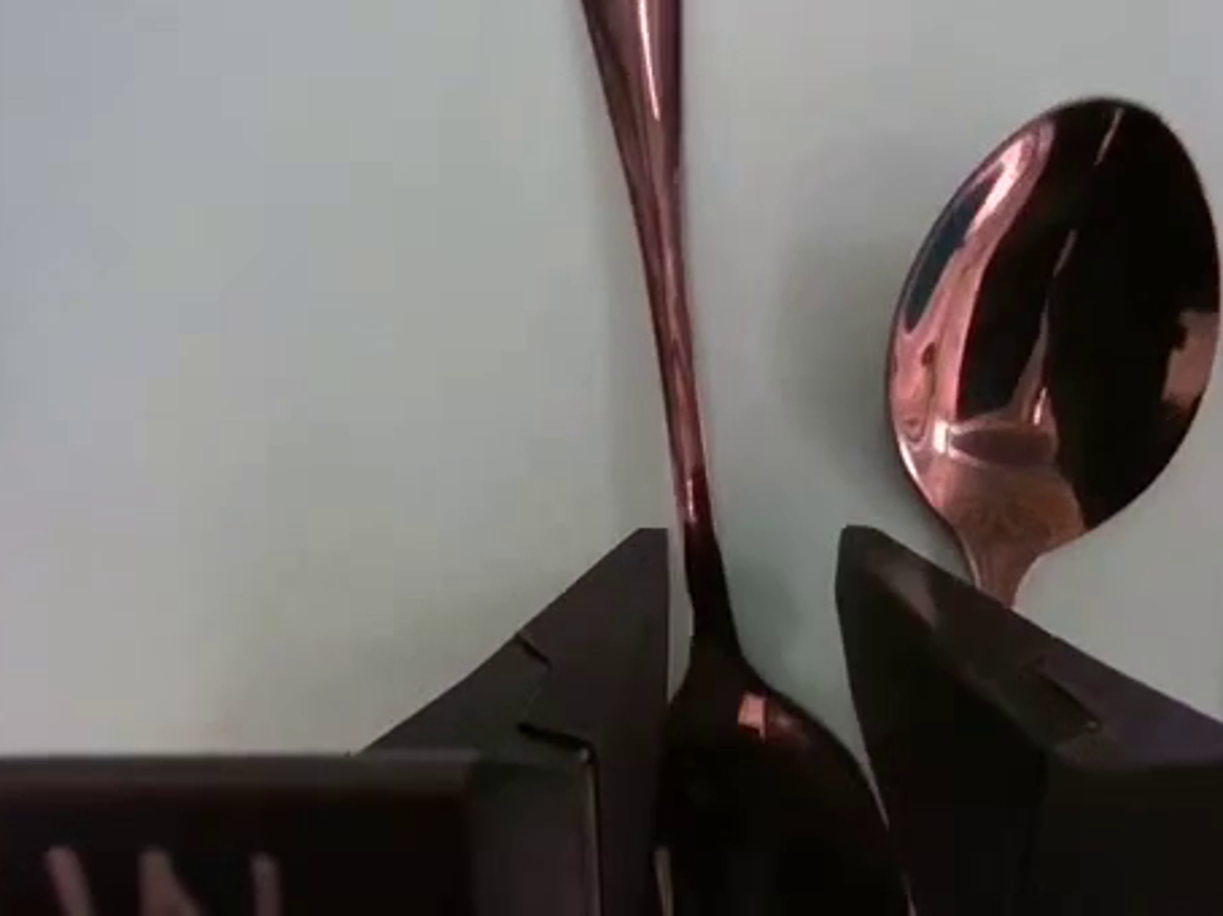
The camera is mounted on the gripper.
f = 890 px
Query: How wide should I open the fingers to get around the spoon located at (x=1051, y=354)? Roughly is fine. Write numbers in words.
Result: forty-six millimetres
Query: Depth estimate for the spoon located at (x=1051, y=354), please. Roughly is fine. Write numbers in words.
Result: one hundred four millimetres
